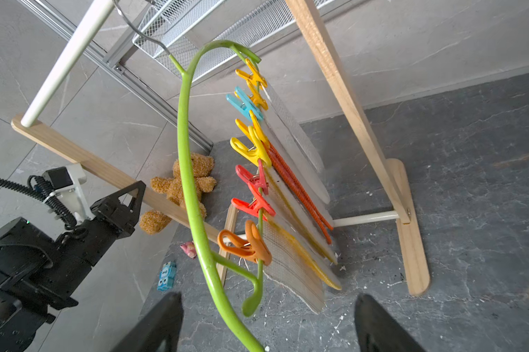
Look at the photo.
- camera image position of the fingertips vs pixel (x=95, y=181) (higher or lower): Lower.
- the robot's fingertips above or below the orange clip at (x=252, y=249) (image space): Below.
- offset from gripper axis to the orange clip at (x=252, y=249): 1.9 cm to the left, 7.2 cm down.
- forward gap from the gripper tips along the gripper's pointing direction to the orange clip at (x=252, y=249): 10.4 cm.
